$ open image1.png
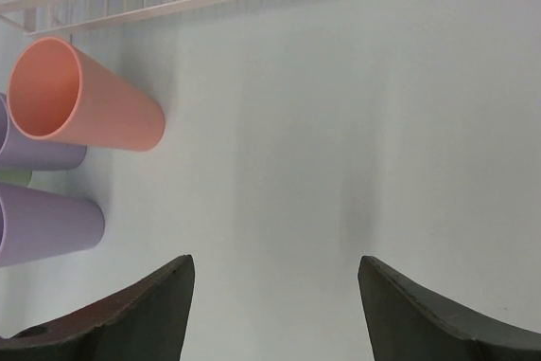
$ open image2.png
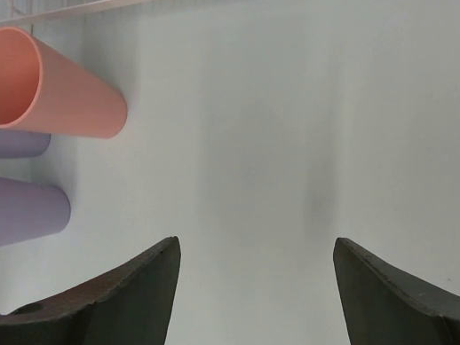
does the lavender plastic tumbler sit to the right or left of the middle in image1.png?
left
